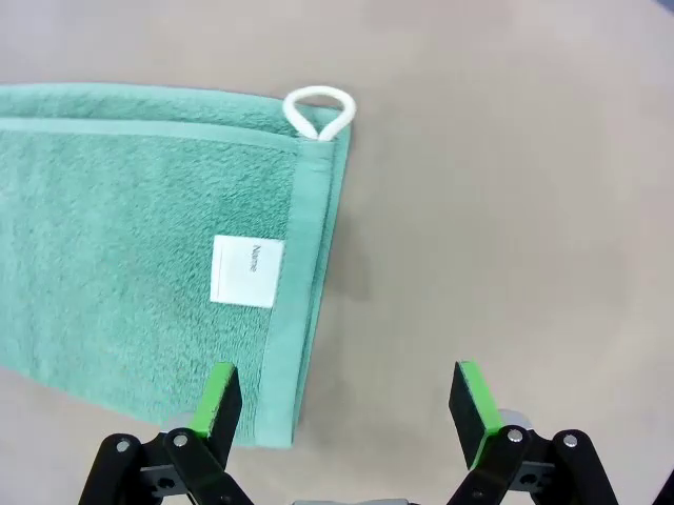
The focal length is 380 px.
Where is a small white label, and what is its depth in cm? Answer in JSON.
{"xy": [246, 262], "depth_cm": 18.6}
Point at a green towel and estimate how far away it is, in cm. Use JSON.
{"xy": [122, 178], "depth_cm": 17.6}
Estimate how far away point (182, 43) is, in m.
0.165
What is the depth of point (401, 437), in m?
0.213
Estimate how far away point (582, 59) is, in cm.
17.3
